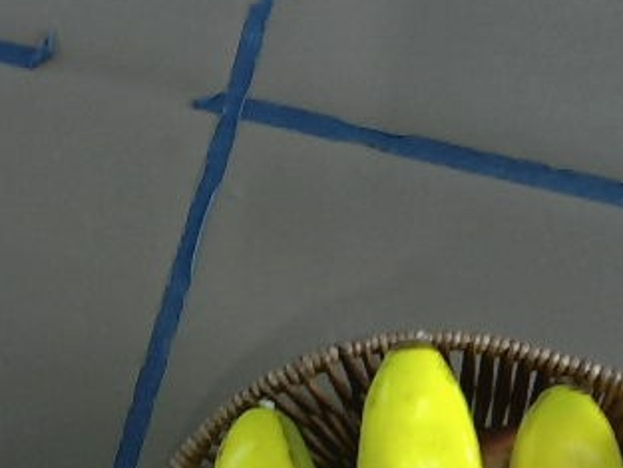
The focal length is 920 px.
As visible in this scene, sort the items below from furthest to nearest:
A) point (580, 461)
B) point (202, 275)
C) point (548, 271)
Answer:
point (202, 275)
point (548, 271)
point (580, 461)

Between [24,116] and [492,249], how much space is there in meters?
0.210

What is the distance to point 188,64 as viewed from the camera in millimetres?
398

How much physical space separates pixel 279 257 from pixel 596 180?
5.10 inches

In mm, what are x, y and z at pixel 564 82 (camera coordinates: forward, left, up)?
(368, -101, 60)

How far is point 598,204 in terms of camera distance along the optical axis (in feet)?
1.173

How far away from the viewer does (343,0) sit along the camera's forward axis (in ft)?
1.279

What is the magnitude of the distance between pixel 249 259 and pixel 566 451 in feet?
0.631

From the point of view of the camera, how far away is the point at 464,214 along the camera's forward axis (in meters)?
0.366

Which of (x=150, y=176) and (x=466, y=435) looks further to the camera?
(x=150, y=176)

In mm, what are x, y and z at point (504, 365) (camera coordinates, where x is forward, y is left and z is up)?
(312, -66, -45)

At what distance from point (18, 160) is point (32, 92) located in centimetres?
3.1

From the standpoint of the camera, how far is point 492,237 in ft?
1.190

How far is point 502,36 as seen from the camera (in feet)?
1.231

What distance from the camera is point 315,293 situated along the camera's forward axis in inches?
14.65

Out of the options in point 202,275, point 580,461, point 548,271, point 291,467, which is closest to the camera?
point 580,461

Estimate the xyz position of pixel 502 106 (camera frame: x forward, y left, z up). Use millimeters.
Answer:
(371, -77, 51)

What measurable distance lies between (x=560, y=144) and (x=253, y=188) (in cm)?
12.5

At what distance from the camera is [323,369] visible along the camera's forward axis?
32.5 cm

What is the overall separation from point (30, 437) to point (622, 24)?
0.965 ft

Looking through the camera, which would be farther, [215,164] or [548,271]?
[215,164]

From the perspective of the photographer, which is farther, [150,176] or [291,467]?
[150,176]

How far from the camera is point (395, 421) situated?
0.737ft
